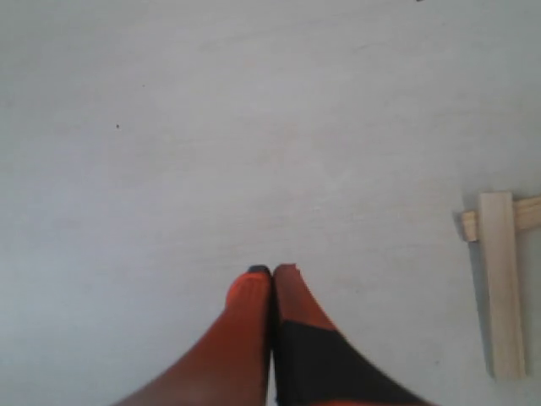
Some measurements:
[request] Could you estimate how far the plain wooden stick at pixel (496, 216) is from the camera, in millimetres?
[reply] 246 millimetres.
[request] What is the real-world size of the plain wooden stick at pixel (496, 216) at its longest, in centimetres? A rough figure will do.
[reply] 11 centimetres.
